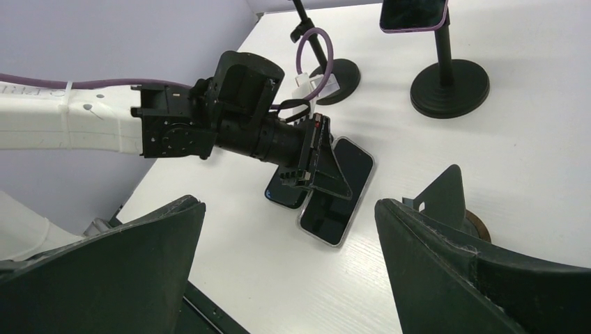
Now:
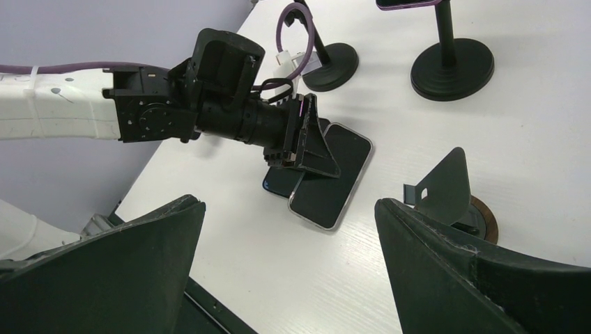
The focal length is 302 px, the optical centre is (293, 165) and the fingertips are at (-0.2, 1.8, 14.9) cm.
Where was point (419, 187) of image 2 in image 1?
[417, 200]
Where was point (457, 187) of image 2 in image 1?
[453, 201]
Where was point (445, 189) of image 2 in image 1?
[441, 203]
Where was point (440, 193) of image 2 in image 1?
[437, 207]
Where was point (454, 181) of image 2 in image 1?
[450, 196]
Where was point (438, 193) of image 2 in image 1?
[435, 206]
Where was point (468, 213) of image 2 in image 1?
[463, 226]
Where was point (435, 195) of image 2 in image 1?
[432, 209]
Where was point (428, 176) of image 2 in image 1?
[425, 190]
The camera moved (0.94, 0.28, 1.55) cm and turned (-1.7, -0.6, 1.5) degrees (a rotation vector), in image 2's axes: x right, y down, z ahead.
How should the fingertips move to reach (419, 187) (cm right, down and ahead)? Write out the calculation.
Same point in image 1: (417, 200)
Lens distortion: small
Without the rotation = (417, 200) rotated by (1.7, 0.6, -1.5) degrees = (421, 188)
Disparity in x = 421 - 419 = 2 px, too small to triangulate
Depth by eye ≈ 32.9 cm
Right of the camera = (x - centre x) · depth / focal length = (419 - 293) · 32.9 / 302 = 13.7 cm
Down from the camera = (y - centre y) · depth / focal length = (187 - 165) · 32.9 / 302 = 2.4 cm
Offset = (right, down, depth) - fingertips = (13.7, 2.4, 32.9) - (-0.2, 1.8, 14.9) = (13.9, 0.6, 18.0) cm
Is that point where the fingertips would close? no
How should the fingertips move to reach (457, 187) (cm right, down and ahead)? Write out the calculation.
Same point in image 1: (453, 201)
Lens distortion: small
Without the rotation = (453, 201) rotated by (1.7, 0.6, -1.5) degrees = (457, 188)
Disparity in y = 188 - 187 = 1 px, too small to triangulate
Depth by eye ≈ 25.1 cm
Right of the camera ≈ 13.8 cm
Down from the camera ≈ 1.8 cm
Offset = (right, down, depth) - fingertips = (13.8, 1.8, 25.1) - (-0.2, 1.8, 14.9) = (14.0, 0.0, 10.2) cm
Is that point where the fingertips would close? no
